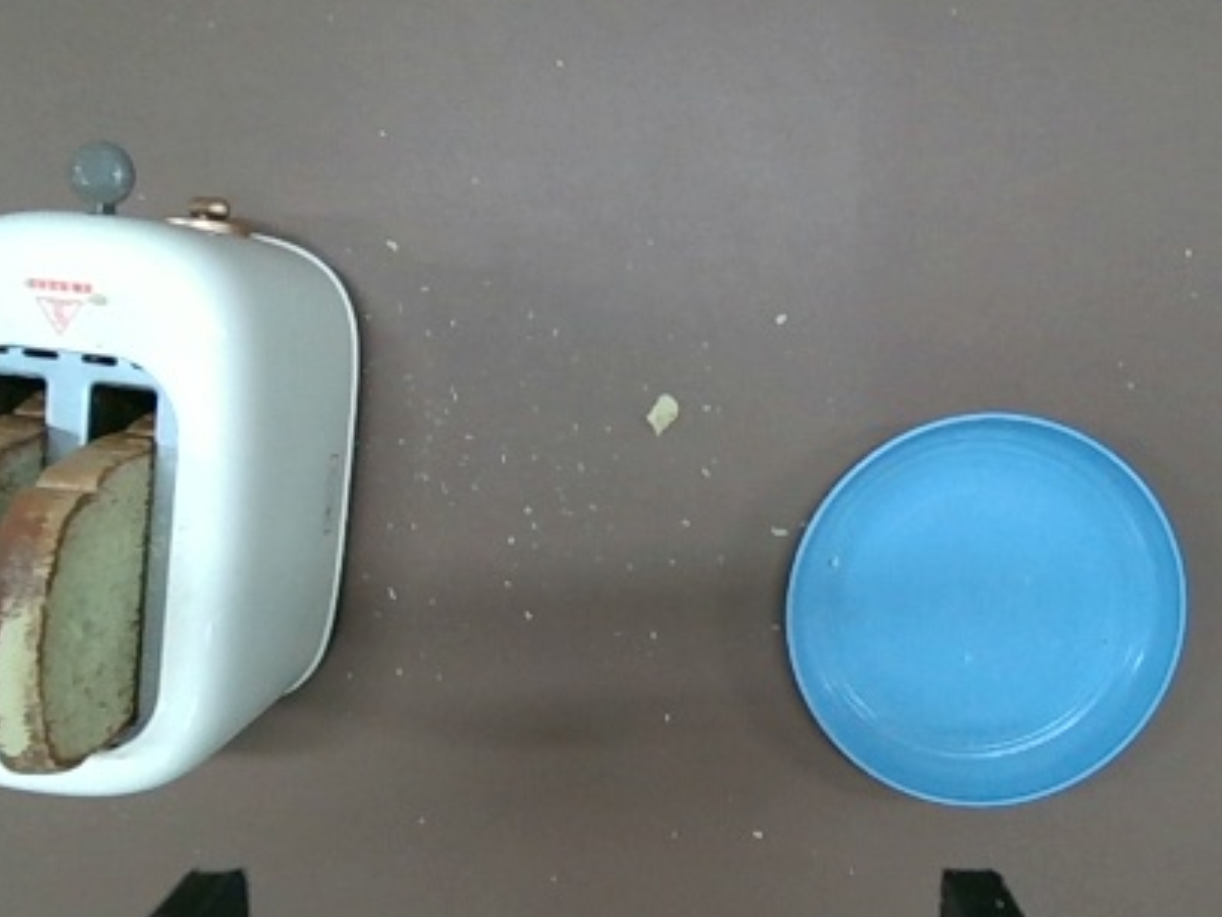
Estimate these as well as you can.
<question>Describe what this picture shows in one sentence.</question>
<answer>A white toaster holding slices of bread sits to the left of a round blue plate on a brownish surface scattered with crumbs, with dark gripper tips at the bottom edge.</answer>
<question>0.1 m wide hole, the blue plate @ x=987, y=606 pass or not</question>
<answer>No.</answer>
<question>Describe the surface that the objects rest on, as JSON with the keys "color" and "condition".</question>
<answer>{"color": "grayish brown", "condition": "scattered with crumbs"}</answer>
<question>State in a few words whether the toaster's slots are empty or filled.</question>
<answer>Filled with bread</answer>
